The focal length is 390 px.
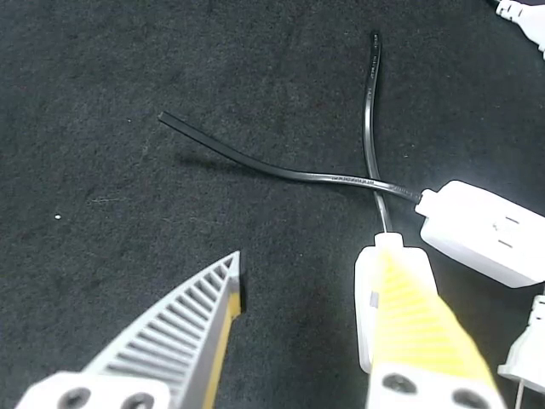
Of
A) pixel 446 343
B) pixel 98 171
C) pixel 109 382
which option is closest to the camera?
pixel 109 382

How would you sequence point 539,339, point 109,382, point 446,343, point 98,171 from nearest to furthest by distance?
point 109,382, point 446,343, point 539,339, point 98,171

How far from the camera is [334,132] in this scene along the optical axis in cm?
20.2

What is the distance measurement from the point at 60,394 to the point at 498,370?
16.5cm

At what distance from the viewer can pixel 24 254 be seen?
178mm

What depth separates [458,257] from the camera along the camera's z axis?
172mm

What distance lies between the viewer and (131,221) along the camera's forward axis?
7.24 inches

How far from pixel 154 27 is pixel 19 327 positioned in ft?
0.559

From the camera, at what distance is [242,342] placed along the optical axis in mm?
165

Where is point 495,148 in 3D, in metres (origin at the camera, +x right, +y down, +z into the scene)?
(0.120, -0.026, 0.201)

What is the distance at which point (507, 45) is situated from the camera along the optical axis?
0.225 meters

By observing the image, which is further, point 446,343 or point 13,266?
point 13,266

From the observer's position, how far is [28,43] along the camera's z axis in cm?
22.0

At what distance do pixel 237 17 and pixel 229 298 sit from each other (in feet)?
0.594

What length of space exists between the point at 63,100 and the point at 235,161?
99mm

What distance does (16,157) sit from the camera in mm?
195

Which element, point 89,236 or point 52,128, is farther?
point 52,128

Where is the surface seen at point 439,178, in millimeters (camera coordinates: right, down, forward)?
(88, -10, 194)

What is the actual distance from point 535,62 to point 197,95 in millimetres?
193

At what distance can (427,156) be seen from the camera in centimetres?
19.8

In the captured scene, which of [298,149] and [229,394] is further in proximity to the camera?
[298,149]

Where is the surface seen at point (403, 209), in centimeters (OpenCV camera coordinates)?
(6.8, 0.5, 18.8)

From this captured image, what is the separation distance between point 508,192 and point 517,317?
0.060 metres
